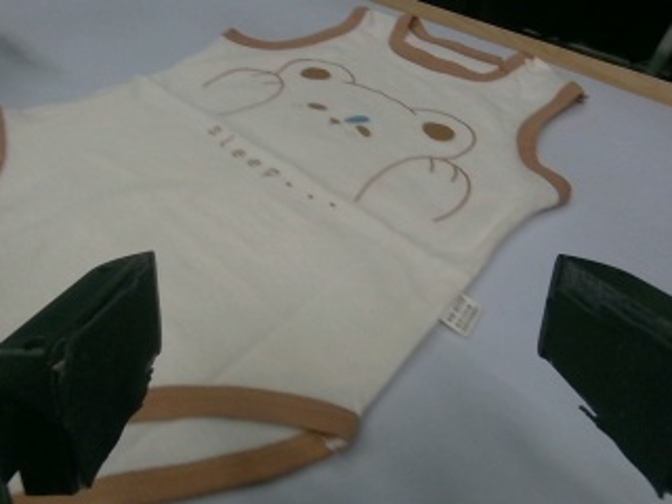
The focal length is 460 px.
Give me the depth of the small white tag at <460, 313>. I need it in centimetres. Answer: Maybe 19.9 centimetres.
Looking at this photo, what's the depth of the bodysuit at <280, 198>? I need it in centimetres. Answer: 24.4 centimetres, roughly.
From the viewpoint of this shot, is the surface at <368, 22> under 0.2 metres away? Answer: No.
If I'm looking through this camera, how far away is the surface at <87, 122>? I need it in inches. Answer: Roughly 11.0 inches from the viewpoint.
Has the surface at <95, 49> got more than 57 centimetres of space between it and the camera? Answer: No.
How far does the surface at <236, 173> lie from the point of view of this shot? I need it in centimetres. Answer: It's about 25.5 centimetres away.
